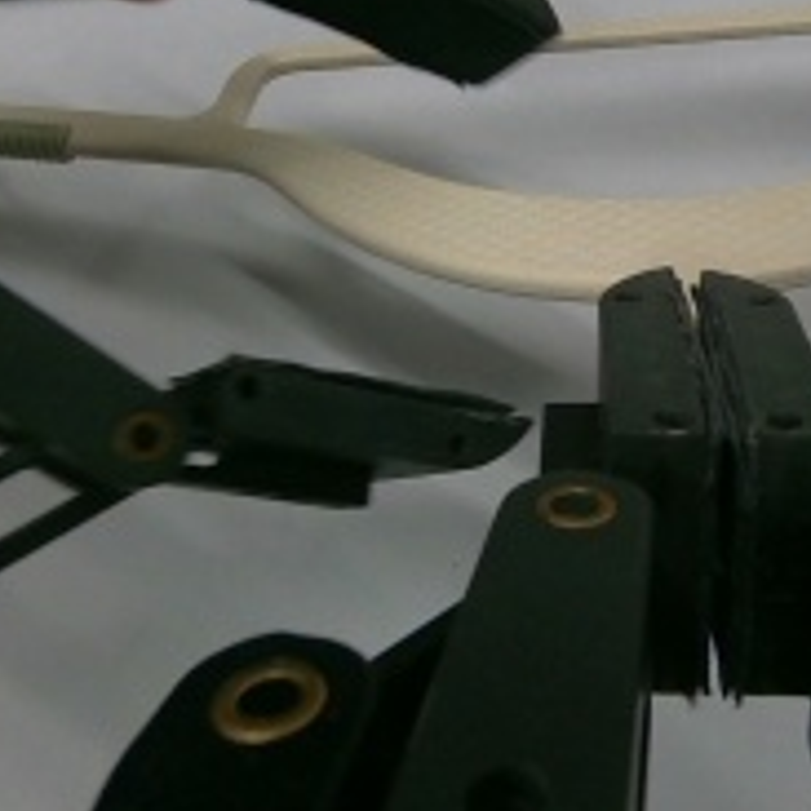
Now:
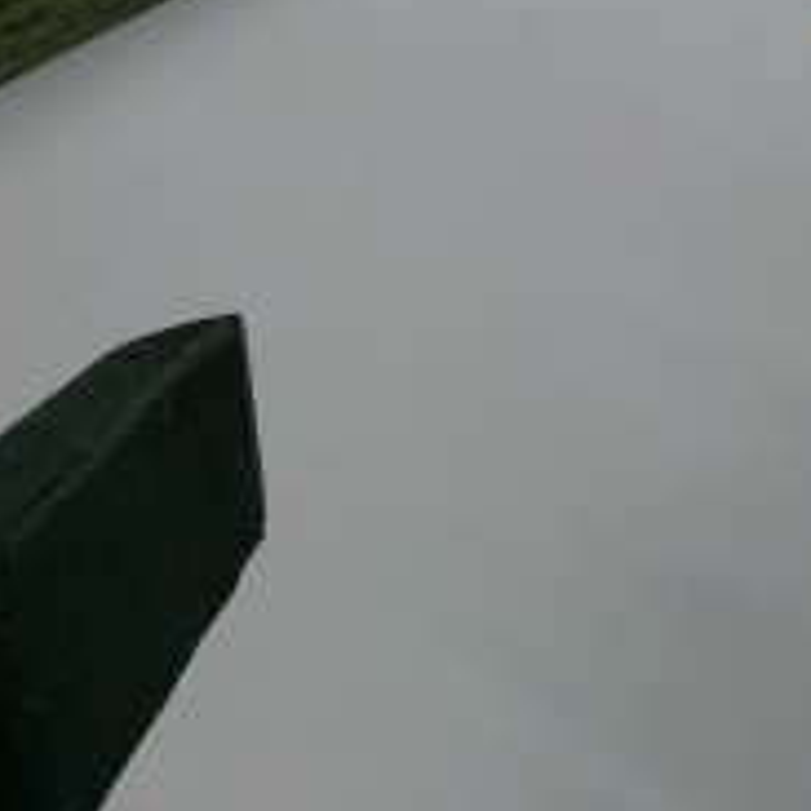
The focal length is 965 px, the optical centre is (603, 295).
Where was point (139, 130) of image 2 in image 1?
out of view
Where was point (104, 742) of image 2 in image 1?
on the gripper
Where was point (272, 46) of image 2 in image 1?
out of view
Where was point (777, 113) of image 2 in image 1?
out of view
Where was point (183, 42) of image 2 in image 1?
out of view
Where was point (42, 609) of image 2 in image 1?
on the gripper
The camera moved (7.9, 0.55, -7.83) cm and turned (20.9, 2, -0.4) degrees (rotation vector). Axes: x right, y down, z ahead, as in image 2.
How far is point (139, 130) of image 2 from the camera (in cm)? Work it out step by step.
Match in image 1: out of view, so can't triangulate
Depth by eye ≈ 37.5 cm
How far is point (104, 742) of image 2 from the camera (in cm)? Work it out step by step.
Match in image 1: it moves with the camera, so can't triangulate
Depth by eye ≈ 7.1 cm
